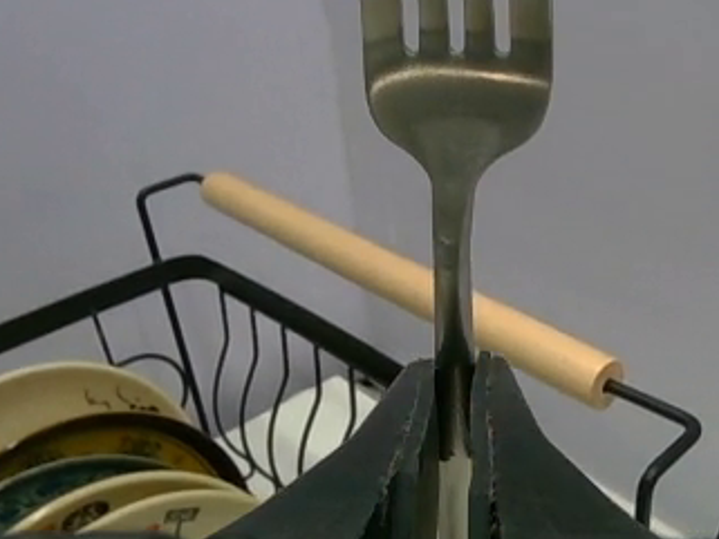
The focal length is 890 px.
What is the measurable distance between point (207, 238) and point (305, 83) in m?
0.116

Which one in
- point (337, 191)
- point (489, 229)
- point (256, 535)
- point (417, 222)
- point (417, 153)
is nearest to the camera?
point (256, 535)

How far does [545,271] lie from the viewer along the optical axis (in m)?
0.487

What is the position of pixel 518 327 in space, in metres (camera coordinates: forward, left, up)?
(0.298, -0.054, -0.020)

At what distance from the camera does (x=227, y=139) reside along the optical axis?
56.0 cm

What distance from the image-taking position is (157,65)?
522mm

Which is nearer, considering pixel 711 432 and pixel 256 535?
pixel 256 535

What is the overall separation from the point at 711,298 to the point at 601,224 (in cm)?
6.9

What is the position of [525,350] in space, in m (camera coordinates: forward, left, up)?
(0.291, -0.055, -0.027)

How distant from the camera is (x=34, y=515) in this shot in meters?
0.333

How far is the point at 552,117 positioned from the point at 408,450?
1.181 feet

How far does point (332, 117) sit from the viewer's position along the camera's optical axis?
598 millimetres

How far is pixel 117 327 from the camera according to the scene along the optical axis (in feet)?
1.816

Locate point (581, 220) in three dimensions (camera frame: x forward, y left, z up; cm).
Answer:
(44.7, -11.5, 2.6)

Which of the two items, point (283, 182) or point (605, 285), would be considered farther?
point (283, 182)

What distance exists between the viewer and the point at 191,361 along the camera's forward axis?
1.907ft

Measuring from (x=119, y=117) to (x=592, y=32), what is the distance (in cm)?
27.0

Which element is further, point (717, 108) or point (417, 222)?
point (417, 222)

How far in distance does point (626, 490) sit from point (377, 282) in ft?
0.799

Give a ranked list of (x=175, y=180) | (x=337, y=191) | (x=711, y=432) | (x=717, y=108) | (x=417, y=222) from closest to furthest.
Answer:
1. (x=717, y=108)
2. (x=711, y=432)
3. (x=175, y=180)
4. (x=417, y=222)
5. (x=337, y=191)

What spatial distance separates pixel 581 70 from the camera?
40.9cm

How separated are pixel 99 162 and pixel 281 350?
0.175 metres

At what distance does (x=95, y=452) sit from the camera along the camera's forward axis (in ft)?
1.229
